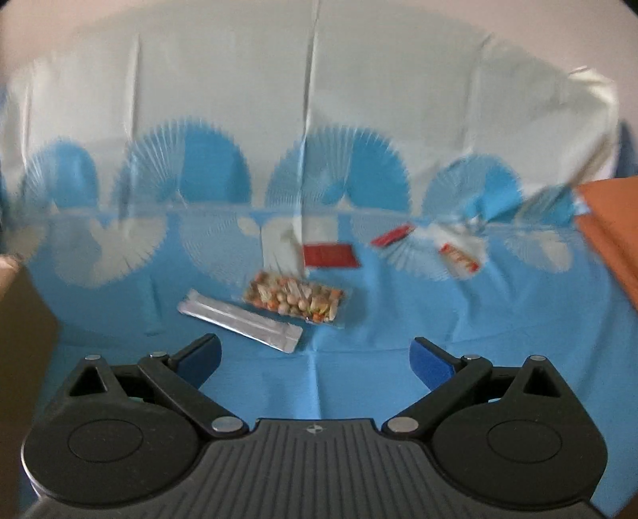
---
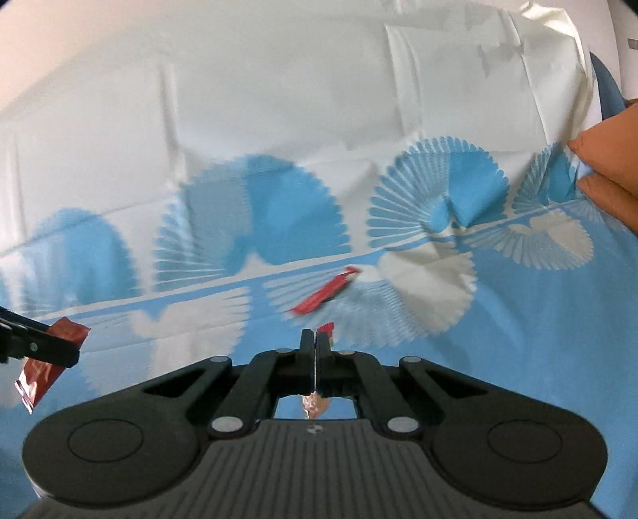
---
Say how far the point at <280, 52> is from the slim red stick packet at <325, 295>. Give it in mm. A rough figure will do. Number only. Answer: 331
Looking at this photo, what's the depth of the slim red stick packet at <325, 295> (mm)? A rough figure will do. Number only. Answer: 357
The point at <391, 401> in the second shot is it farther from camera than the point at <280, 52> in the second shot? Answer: No
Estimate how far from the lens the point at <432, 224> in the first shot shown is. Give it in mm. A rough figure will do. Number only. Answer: 538
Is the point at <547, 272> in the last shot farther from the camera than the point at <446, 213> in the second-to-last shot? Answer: No
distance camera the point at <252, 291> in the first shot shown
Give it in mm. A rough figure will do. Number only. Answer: 374
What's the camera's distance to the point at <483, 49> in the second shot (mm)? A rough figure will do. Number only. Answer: 356
